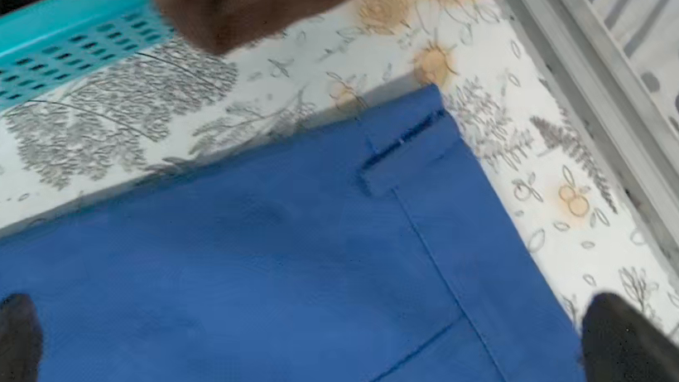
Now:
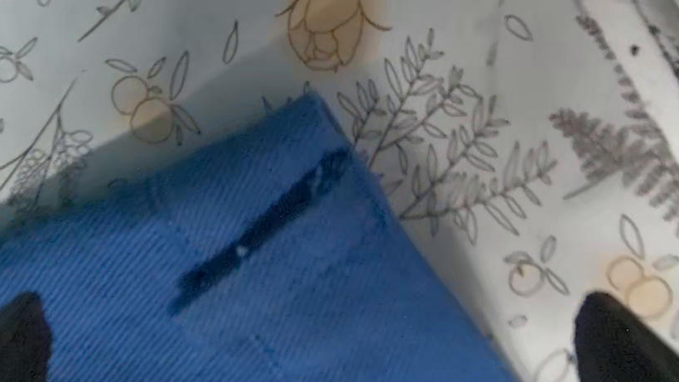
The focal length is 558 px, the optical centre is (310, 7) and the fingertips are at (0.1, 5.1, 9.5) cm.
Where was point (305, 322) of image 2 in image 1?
[423, 187]
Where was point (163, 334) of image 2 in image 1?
[350, 194]
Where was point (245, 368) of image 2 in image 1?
[391, 212]
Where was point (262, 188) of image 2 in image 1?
[409, 118]
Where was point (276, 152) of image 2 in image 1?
[417, 102]
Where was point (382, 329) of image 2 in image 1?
[460, 199]
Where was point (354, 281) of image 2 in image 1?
[448, 168]
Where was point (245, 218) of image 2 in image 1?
[401, 131]
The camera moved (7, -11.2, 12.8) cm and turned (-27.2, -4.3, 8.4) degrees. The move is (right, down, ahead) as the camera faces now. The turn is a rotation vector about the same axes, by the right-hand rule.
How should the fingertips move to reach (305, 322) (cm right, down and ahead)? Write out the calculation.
Same point in image 1: (423, 187)
Lens distortion: small
With the camera's turn undone = (423, 187) rotated by (27.2, 4.3, -8.4) degrees = (469, -104)
Shift in y = -104 - 322 = -426 px
Pixels from centre = -104 - 7 = -111 px
Depth = (focal length * move down - pixels from centre * move ahead) / shift = (558 * (-11.2) - (-111) * 12.8) / (-426) = (-6249.6 - (-1420.8)) / (-426) = -4828.8 / (-426) = 11.3 cm
Right of the camera ≈ -0.1 cm
Down from the camera ≈ 6.0 cm
From the fingertips = (right, down, depth) - fingertips = (-0.1, 6.0, 11.3) - (0.1, 5.1, 9.5) = (-0.2, 0.9, 1.8) cm
Between the fingers? maybe
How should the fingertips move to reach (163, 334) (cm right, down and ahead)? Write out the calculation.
Same point in image 1: (350, 194)
Lens distortion: small
With the camera's turn undone = (350, 194) rotated by (27.2, 4.3, -8.4) degrees = (398, -88)
Shift in y = -88 - 334 = -422 px
Pixels from centre = -88 - 7 = -95 px
Depth = (focal length * move down - pixels from centre * move ahead) / shift = (558 * (-11.2) - (-95) * 12.8) / (-422) = (-6249.6 - (-1216)) / (-422) = -5033.6 / (-422) = 11.9 cm
Right of the camera ≈ -3.1 cm
Down from the camera ≈ 6.5 cm
From the fingertips = (right, down, depth) - fingertips = (-3.1, 6.5, 11.9) - (0.1, 5.1, 9.5) = (-3.2, 1.4, 2.4) cm
Between the fingers? no
